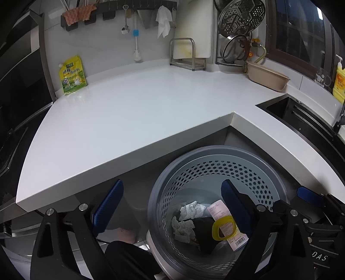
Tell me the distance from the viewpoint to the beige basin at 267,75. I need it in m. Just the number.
0.40
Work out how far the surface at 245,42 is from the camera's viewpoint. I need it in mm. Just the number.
397
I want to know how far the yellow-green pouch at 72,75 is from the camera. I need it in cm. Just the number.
43
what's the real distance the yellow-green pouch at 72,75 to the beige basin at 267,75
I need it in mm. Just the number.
884
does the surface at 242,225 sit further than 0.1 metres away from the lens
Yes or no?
no
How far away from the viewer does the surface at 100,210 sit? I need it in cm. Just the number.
7
